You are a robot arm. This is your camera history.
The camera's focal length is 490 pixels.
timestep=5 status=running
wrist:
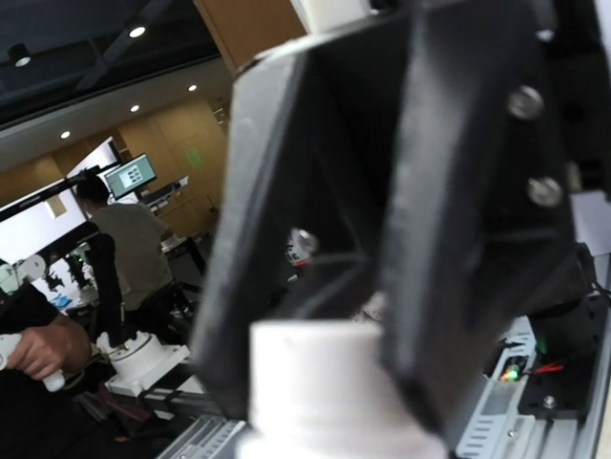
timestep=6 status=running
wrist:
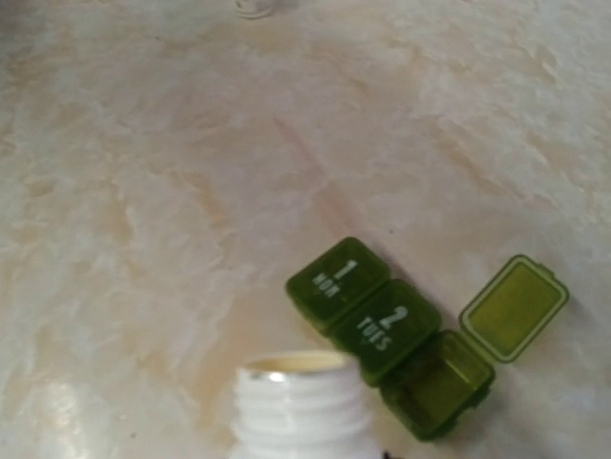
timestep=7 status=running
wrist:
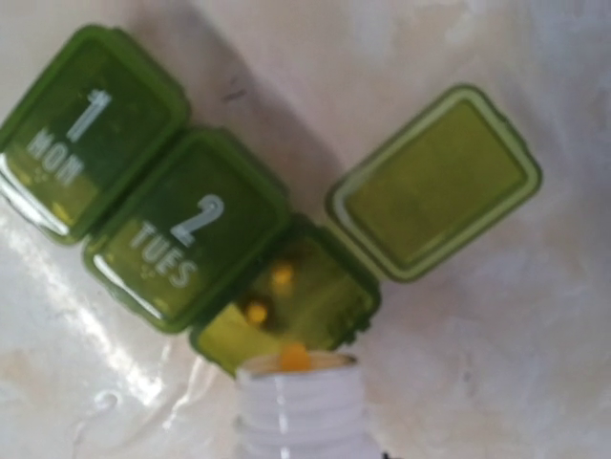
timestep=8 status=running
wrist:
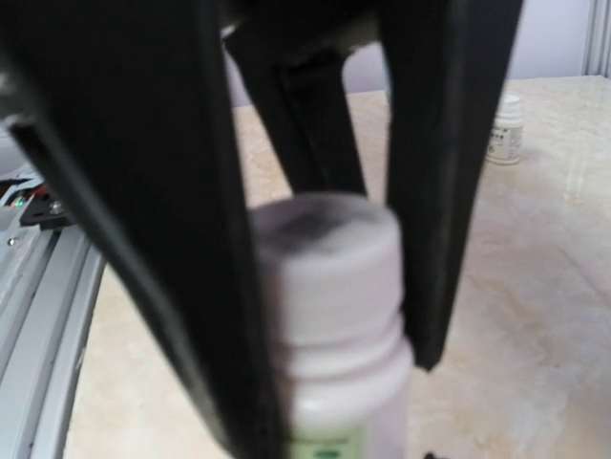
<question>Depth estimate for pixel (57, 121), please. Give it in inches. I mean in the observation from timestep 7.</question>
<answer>approx. 3 in</answer>
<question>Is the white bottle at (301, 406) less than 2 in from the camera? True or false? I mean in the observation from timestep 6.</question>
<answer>false</answer>
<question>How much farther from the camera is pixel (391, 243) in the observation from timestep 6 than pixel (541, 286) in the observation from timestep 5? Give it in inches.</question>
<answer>6 in</answer>
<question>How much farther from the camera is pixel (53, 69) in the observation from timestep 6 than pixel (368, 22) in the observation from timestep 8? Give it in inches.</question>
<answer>12 in</answer>
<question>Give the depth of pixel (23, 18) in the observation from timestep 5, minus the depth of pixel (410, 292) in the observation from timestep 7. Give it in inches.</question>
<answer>127 in</answer>
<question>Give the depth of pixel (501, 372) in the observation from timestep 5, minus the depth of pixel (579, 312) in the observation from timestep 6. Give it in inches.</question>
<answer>12 in</answer>
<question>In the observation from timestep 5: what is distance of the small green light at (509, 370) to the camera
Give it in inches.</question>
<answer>approx. 20 in</answer>
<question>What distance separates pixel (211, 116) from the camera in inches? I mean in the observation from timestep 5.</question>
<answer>approx. 202 in</answer>
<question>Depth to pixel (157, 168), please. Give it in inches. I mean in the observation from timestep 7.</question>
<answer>approx. 4 in</answer>
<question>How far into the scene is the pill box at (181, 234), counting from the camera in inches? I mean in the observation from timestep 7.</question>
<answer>approx. 4 in</answer>
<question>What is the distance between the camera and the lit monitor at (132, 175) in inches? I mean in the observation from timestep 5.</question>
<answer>approx. 139 in</answer>
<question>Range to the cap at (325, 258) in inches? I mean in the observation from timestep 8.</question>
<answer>approx. 2 in</answer>
